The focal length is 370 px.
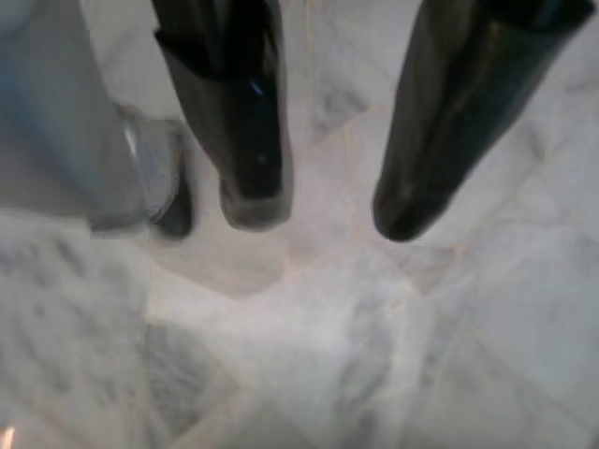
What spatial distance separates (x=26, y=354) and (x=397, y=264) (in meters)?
0.63

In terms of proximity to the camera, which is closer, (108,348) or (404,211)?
(404,211)

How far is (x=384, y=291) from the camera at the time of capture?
2.082ft

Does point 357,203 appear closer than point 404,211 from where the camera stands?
No

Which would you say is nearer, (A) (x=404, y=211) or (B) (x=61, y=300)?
(A) (x=404, y=211)

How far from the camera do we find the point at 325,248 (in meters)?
0.62

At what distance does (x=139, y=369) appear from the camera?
1.983 ft

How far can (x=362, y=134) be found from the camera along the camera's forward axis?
624 millimetres

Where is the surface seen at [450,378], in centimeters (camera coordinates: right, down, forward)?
(26.2, 26.6, 64.7)

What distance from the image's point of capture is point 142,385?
1.985 ft

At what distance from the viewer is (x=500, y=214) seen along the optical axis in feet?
2.13

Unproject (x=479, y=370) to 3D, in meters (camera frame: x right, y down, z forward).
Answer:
(0.316, 0.256, 0.653)

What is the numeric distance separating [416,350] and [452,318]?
3.37 inches

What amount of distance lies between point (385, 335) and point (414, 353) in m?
0.06

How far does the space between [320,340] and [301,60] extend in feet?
1.55

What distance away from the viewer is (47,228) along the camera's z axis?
0.59 metres

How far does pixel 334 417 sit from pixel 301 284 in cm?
23.6

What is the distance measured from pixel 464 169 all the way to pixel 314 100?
1.921 feet

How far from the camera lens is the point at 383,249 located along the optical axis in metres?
0.63

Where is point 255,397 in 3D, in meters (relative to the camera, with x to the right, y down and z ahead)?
(-0.080, 0.285, 0.617)

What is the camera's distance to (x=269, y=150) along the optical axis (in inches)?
2.52
